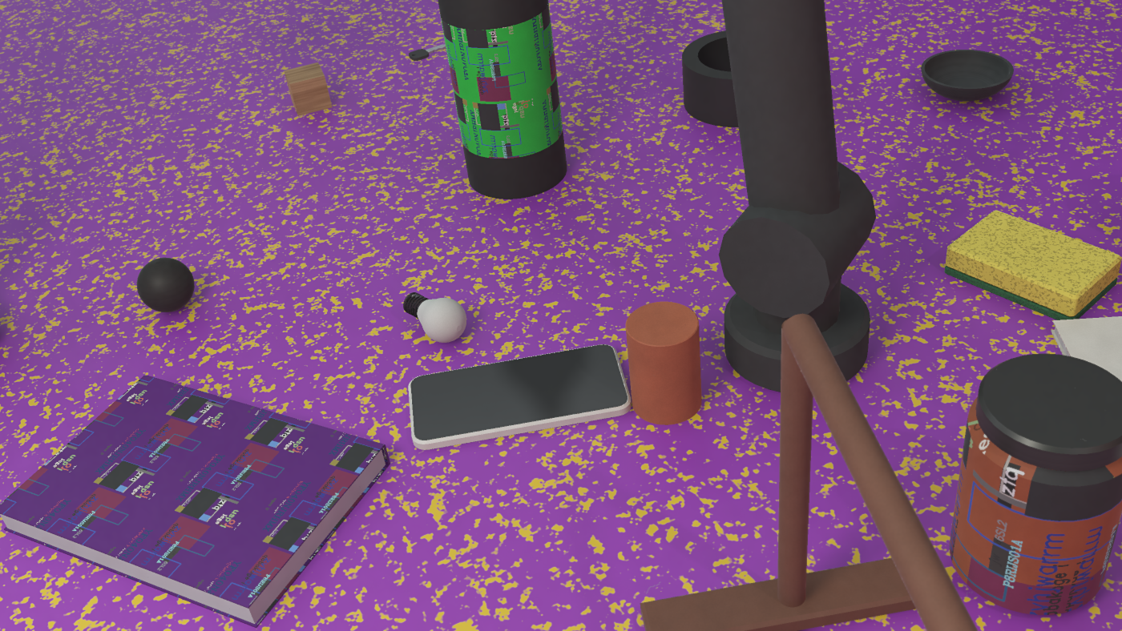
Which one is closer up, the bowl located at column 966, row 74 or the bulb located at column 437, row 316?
the bulb
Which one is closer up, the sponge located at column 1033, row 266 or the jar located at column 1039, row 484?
the jar
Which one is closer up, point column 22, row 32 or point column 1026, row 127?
point column 1026, row 127
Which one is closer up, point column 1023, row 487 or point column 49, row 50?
point column 1023, row 487
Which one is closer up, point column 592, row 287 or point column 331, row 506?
point column 331, row 506
